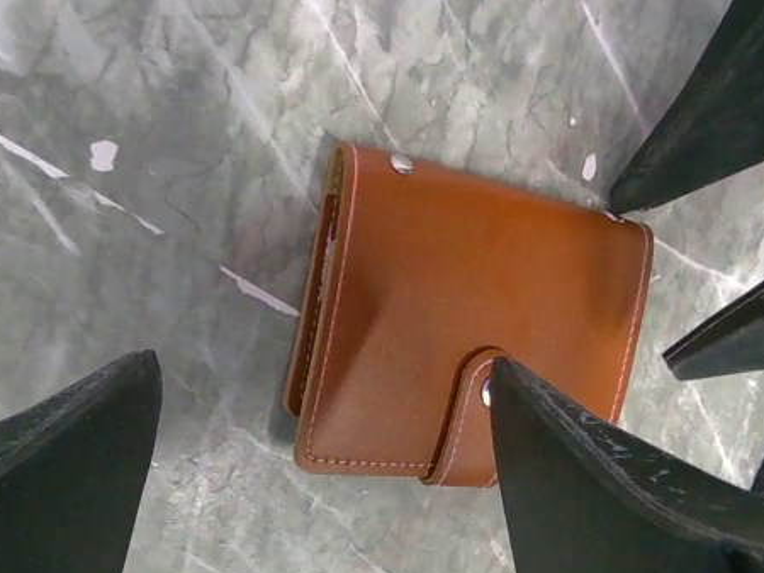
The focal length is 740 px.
I need to know whether the brown leather card holder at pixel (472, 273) is less than 9 cm from the hand's fingertips. Yes or no? Answer: yes
